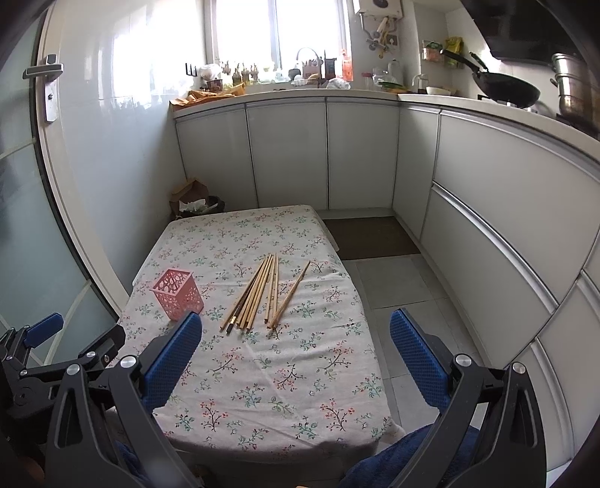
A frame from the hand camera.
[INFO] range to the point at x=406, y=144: 1018 mm
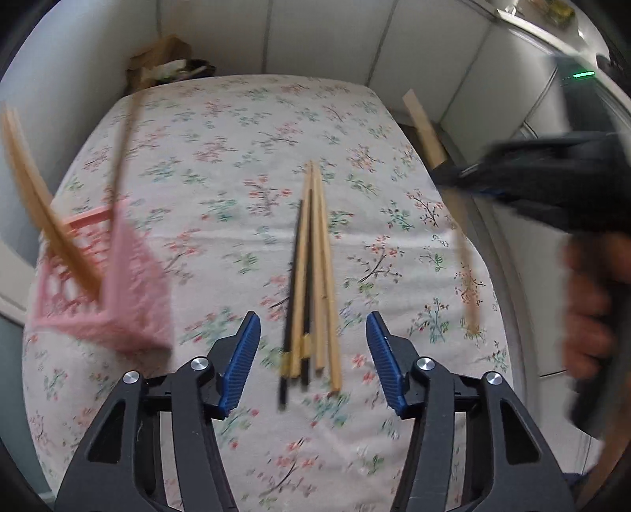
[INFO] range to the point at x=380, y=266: 238 mm
